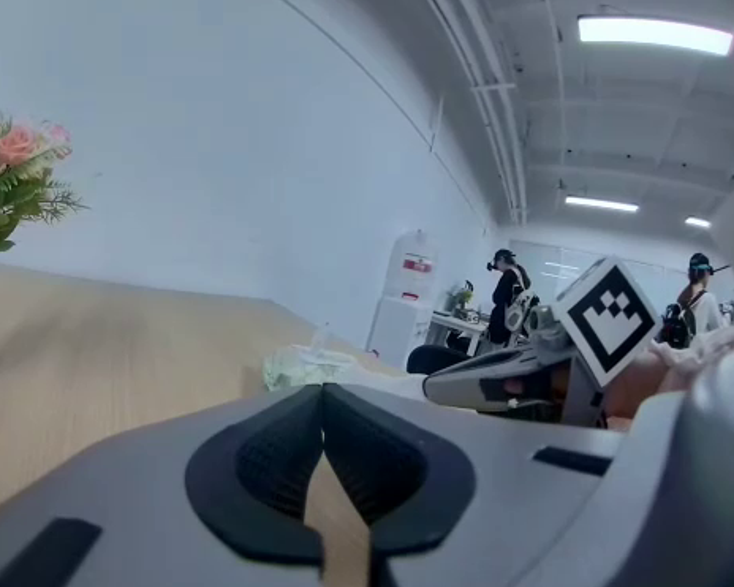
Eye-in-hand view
[request] Estimate the distance from the camera to point x=461, y=190.
Options: 5.5 ft | 8.2 ft
[reply] 8.2 ft
[request] What's the z-distance of the pack at x=309, y=367 from the camera?
Options: 0.7 ft | 0.4 ft | 0.3 ft | 1.1 ft
[reply] 1.1 ft
[request] Estimate how far from the lens point x=467, y=135 is.
Options: 4.2 ft | 2.2 ft | 8.2 ft
[reply] 8.2 ft
[request] From where this photo was taken, how far away is point x=200, y=79?
Options: 1.0 ft | 1.6 ft | 0.6 ft
[reply] 1.6 ft
